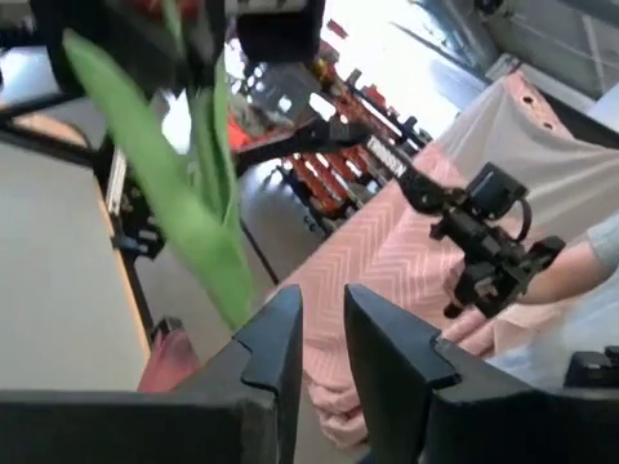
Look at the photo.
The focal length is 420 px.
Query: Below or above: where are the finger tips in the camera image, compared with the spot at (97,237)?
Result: In the camera image, the finger tips are below the spot at (97,237).
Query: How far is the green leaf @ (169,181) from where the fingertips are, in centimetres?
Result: The gap is 5.8 centimetres.
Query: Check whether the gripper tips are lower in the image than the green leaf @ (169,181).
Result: Yes.
